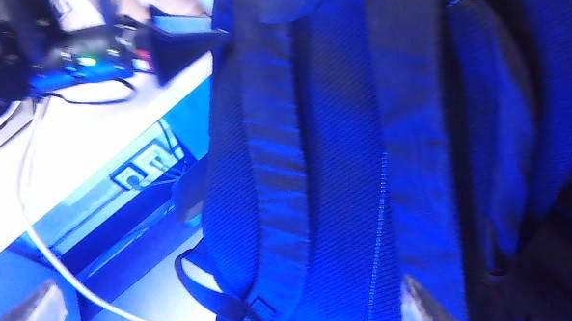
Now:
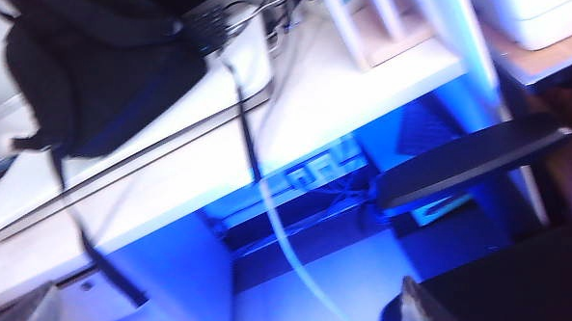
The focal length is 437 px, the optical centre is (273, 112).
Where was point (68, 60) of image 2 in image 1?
out of view
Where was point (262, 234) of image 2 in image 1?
[103, 248]
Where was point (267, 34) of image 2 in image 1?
hidden
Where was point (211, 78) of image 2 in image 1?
out of view
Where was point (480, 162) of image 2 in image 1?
hidden
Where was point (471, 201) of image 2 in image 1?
hidden
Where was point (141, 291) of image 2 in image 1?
out of view
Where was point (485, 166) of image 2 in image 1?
hidden
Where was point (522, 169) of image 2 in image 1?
hidden
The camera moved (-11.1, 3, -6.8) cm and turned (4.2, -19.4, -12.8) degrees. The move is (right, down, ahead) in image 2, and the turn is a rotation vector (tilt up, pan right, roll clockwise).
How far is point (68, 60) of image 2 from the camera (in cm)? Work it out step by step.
Same point in image 1: out of view, so can't triangulate
Depth ~ 92.3 cm
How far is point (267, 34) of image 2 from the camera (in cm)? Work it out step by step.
Same point in image 1: hidden, so can't triangulate
Depth ~ 100.4 cm
